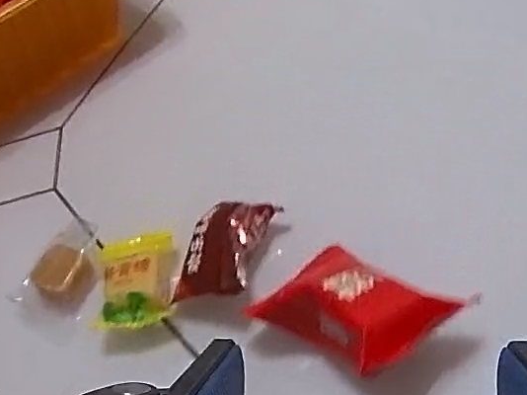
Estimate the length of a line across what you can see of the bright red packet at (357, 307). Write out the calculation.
Actual size ≈ 3.2 cm
Edges: (337, 358), (374, 267)
Size in the image = √((374 − 337)² + (358 − 267)²) = 98 px
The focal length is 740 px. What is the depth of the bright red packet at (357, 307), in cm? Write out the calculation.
Depth = focal length × actual size / size in the image = 740 × 3.2 / 98 = 24.2 cm
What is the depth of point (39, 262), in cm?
28.0
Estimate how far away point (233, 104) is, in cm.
35.3
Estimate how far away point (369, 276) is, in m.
0.24
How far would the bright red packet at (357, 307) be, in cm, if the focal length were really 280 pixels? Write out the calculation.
Depth = focal length × actual size / size in the image = 280 × 3.2 / 98 = 9.1 cm
